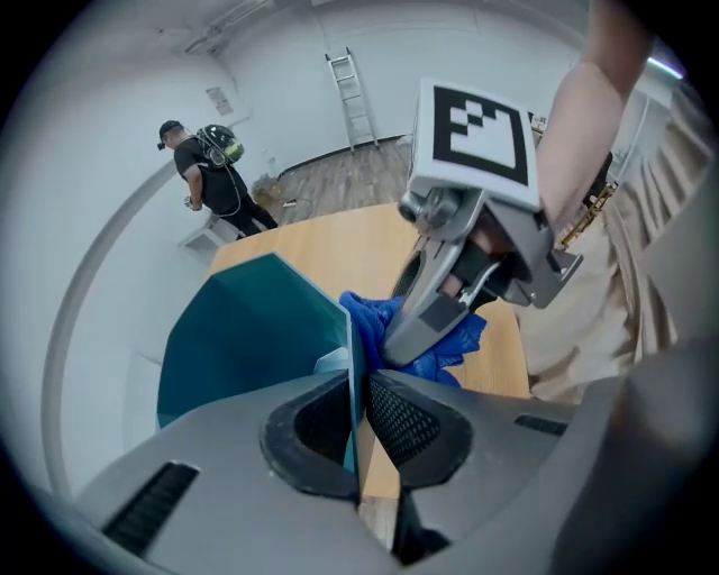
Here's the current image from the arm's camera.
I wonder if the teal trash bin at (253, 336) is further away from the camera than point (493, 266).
yes

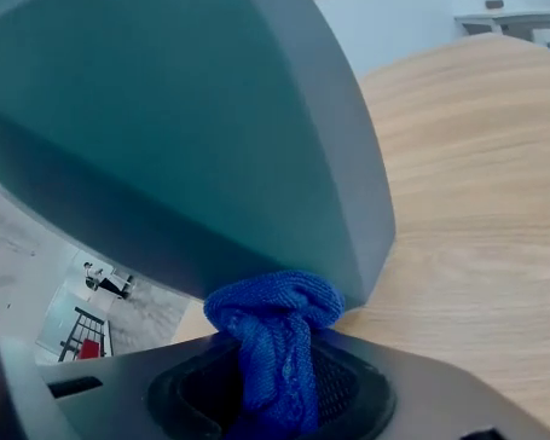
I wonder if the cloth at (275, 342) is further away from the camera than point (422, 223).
no

